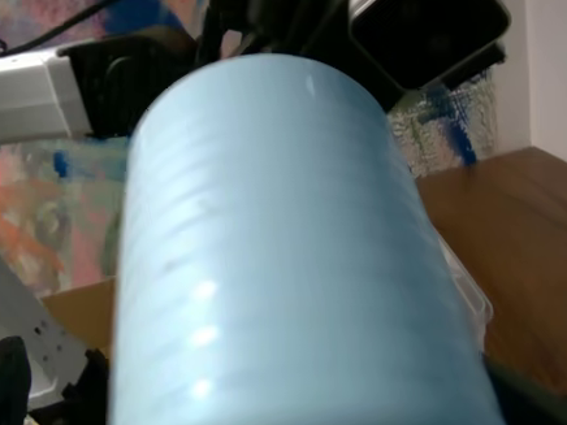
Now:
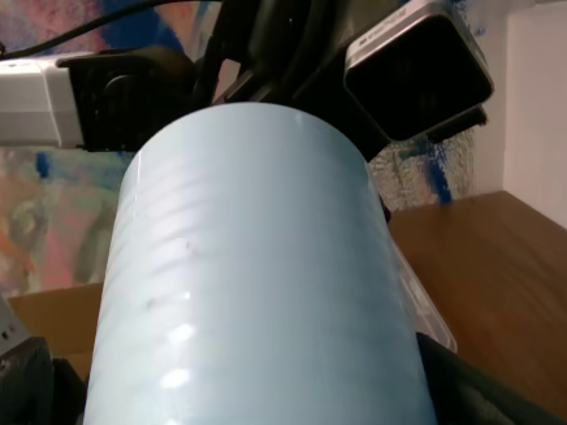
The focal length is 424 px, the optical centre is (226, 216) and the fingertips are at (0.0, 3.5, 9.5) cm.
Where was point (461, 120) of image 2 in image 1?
[477, 59]
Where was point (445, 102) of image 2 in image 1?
[458, 40]
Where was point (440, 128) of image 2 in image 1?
[455, 70]
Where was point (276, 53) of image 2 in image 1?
[276, 16]
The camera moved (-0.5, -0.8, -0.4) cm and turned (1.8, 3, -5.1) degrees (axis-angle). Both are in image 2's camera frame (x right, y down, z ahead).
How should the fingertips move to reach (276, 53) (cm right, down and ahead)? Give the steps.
Same point in image 1: (276, 16)
Lens distortion: small, but the point shifts too little to triangulate reliably
Depth ~ 22.3 cm
Right of the camera = (x - centre x) * depth / focal length = (276 - 226) * 22.3 / 424 = 2.6 cm
Down from the camera = (y - centre y) * depth / focal length = (53 - 216) * 22.3 / 424 = -8.6 cm
Offset = (right, down, depth) - fingertips = (2.6, -8.6, 22.3) - (0.0, 3.5, 9.5) = (2.6, -12.1, 12.8) cm
Between the fingers? no
